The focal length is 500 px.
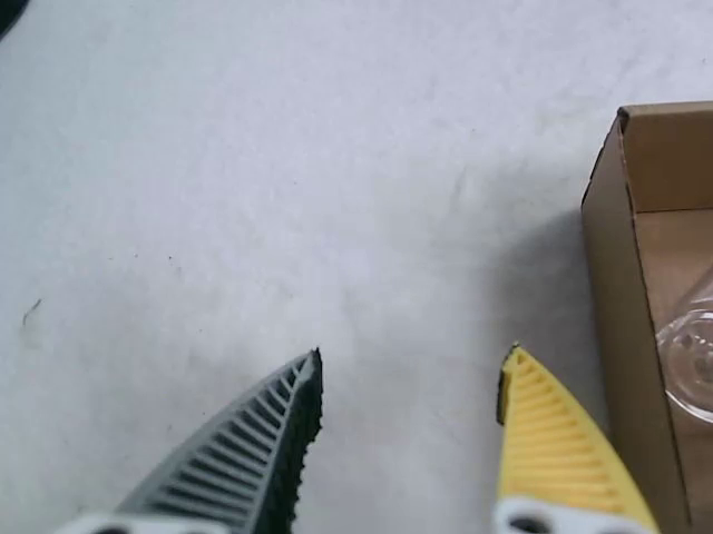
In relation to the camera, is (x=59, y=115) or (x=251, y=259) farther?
(x=59, y=115)

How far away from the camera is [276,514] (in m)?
0.083

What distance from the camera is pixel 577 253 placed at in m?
0.193

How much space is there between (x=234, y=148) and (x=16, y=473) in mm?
160

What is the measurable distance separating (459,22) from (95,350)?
233 mm

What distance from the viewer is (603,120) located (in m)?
0.220

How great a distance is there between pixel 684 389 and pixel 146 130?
0.846ft

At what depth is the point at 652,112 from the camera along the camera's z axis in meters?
0.152

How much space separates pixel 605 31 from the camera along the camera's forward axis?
0.803 feet

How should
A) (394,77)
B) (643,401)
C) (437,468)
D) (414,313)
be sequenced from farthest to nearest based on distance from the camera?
(394,77)
(414,313)
(437,468)
(643,401)

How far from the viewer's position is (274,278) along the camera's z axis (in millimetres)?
206

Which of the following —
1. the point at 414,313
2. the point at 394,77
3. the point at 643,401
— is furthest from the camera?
the point at 394,77

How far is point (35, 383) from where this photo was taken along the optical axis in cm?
20.0

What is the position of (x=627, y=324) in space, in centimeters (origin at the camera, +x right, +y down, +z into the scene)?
(7.7, 1.6, 14.4)

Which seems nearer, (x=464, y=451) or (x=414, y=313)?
(x=464, y=451)

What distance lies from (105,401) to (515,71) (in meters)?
0.229

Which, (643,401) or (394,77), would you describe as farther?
(394,77)

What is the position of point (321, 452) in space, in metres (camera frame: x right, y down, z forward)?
(-0.012, 0.063, 0.172)

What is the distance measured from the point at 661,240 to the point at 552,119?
0.071 meters

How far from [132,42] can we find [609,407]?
306 millimetres

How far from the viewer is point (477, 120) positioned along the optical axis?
0.754 feet

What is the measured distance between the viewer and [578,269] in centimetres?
19.0

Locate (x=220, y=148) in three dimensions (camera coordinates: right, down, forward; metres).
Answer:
(-0.067, -0.058, 0.244)
